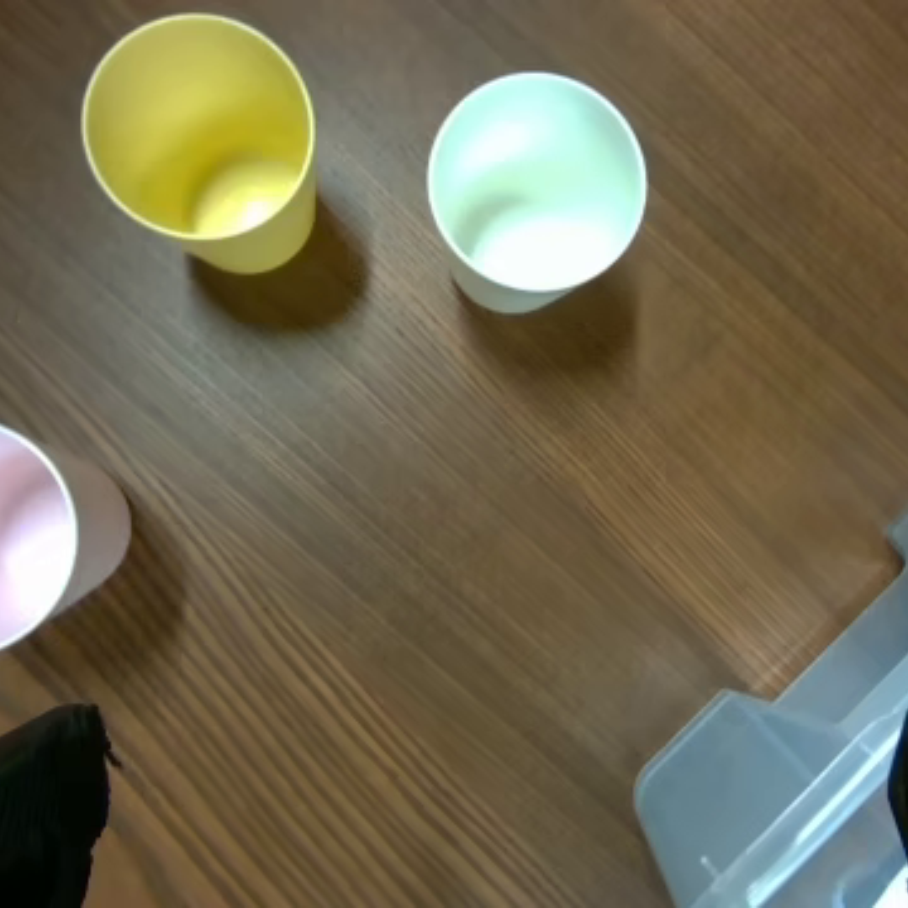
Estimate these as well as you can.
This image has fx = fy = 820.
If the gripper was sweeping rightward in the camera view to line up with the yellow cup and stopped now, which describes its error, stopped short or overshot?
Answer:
overshot
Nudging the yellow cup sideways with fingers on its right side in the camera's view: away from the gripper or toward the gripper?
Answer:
away from the gripper
